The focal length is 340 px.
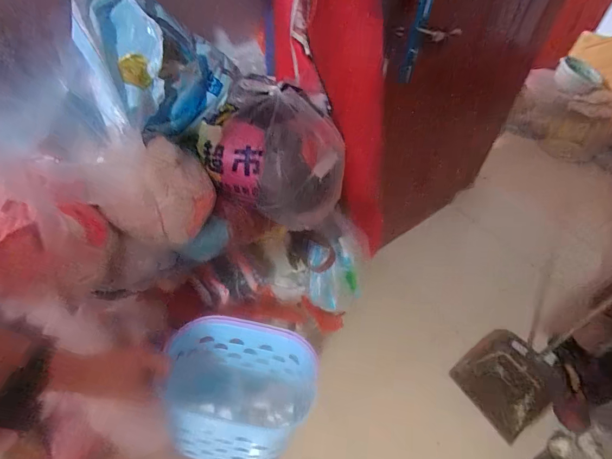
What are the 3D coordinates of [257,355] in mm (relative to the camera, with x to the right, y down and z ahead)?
(-89, 233, 629)

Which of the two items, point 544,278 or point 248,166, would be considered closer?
point 248,166

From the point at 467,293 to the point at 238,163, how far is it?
140.3cm

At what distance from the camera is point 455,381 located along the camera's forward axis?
1270 mm

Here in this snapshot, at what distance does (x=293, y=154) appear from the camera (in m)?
0.603

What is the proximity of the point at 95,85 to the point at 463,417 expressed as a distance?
1.395 m

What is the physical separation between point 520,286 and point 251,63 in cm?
147.1

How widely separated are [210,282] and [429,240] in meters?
1.201

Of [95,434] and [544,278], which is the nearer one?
[95,434]

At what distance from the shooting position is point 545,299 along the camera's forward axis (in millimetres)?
1460

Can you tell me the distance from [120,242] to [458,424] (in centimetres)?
123.1

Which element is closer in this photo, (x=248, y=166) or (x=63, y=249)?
(x=63, y=249)

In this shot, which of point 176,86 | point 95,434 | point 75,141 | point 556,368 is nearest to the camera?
point 75,141

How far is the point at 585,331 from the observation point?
48.46 inches

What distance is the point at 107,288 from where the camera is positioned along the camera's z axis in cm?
58.4

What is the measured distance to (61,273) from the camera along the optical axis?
495 mm

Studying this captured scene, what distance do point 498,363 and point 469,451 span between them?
0.314 meters

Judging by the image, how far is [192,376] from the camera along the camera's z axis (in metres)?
0.632

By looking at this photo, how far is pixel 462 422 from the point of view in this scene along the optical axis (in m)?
1.175

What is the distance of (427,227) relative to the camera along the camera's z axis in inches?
67.13

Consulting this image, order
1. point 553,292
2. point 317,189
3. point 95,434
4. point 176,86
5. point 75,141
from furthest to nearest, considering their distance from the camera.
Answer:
point 553,292, point 95,434, point 317,189, point 176,86, point 75,141

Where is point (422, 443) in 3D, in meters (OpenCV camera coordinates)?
(0.410, 0.750, 1.190)

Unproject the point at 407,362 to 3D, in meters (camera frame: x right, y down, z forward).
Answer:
(0.419, 0.549, 1.398)
